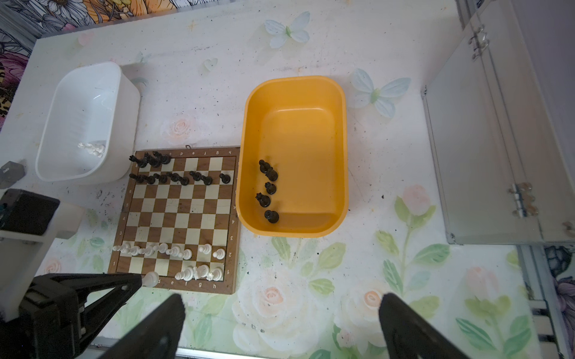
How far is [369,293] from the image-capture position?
0.301 meters

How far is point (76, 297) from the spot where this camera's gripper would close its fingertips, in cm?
19.7

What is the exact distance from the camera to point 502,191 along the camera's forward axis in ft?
0.693

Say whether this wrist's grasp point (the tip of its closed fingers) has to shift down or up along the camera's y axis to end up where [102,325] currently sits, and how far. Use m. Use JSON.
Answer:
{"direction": "down", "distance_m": 0.082}

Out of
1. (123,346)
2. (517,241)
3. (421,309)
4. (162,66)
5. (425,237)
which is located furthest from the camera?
(162,66)

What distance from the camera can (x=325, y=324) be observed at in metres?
0.301

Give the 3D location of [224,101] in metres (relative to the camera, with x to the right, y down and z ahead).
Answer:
(-0.124, -0.177, 0.432)

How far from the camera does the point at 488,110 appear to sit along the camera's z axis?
8.92 inches

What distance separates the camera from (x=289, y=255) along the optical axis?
33.3cm

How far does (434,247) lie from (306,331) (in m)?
0.226

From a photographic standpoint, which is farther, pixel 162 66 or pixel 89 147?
pixel 162 66

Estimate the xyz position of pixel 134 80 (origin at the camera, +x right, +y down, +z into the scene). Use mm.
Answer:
(-363, -252, 493)

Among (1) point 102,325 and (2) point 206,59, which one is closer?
(1) point 102,325

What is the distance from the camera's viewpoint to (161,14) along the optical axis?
0.544 metres

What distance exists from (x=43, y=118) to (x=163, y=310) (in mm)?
746

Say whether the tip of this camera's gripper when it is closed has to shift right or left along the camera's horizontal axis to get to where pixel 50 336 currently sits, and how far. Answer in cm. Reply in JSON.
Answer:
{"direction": "left", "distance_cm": 17.7}

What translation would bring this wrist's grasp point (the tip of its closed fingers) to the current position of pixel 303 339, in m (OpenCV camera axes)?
(0.033, 0.162, 0.209)

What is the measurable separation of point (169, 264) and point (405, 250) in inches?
15.17

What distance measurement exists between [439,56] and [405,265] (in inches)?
14.35

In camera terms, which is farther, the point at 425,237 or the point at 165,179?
the point at 165,179

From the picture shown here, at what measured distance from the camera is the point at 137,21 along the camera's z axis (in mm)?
548

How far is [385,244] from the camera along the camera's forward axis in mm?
313

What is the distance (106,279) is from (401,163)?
16.97 inches

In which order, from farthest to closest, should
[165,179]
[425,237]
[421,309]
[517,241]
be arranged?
[165,179], [425,237], [421,309], [517,241]

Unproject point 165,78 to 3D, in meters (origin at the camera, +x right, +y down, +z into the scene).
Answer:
(-0.277, -0.248, 0.477)

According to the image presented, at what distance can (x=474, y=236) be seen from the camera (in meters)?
0.253

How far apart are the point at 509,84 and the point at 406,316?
266 mm
